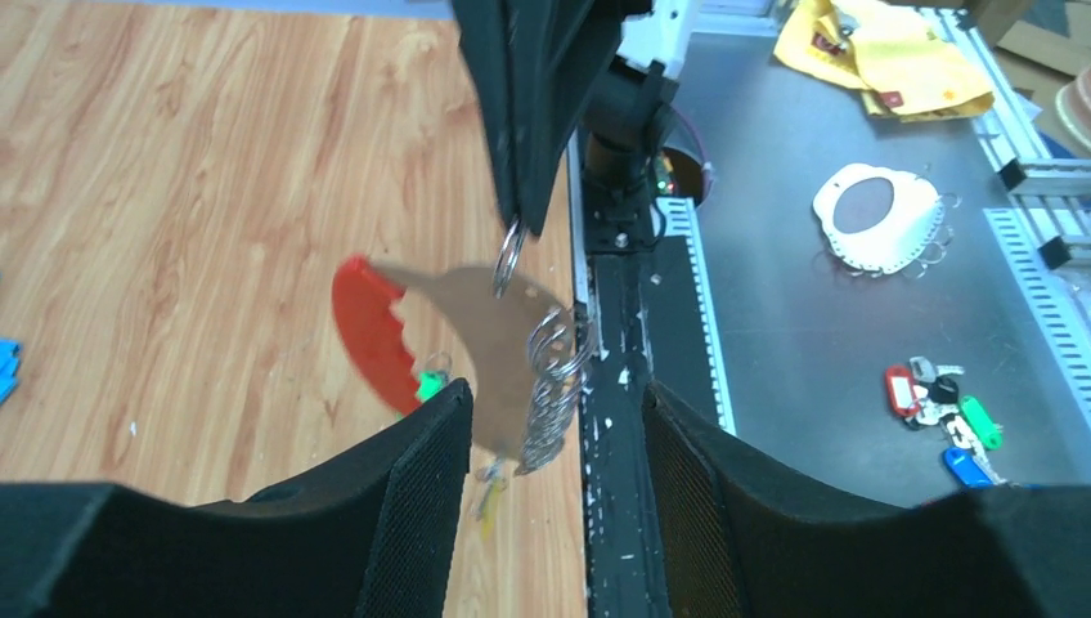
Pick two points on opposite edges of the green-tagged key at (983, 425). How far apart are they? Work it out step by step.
Real size ≈ 5.0 cm
Endpoints: (963, 397), (998, 447)
Apparent size = sqrt((998 - 963)^2 + (447 - 397)^2) = 61 px
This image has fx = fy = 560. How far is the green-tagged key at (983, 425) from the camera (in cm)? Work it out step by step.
Depth = focal length * real size / apparent size = 560 * 5.0 / 61 = 45.9 cm
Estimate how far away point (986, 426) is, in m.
0.484
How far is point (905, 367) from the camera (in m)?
0.514
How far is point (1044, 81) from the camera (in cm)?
208.5
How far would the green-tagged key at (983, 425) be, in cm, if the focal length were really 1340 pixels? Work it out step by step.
Depth = focal length * real size / apparent size = 1340 * 5.0 / 61 = 109.8 cm
